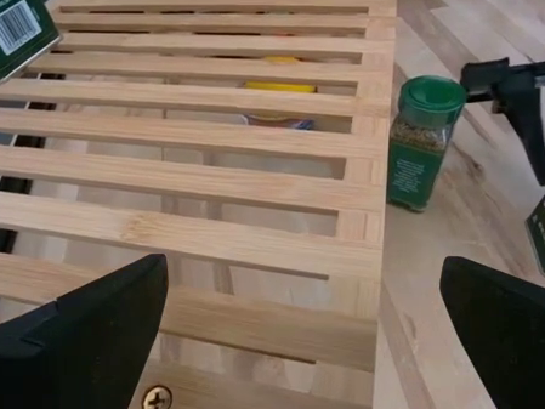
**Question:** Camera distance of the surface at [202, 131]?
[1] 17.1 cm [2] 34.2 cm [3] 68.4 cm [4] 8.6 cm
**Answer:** 1

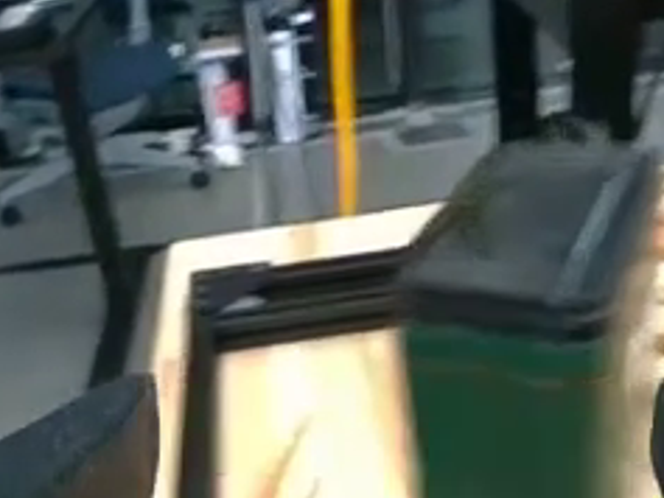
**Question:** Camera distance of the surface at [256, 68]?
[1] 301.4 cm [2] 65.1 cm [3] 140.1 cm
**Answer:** 1

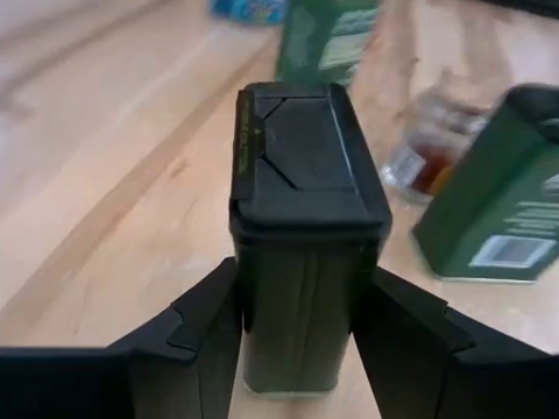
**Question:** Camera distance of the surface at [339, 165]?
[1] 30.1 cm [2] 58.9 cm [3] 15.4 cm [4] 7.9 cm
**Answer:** 4

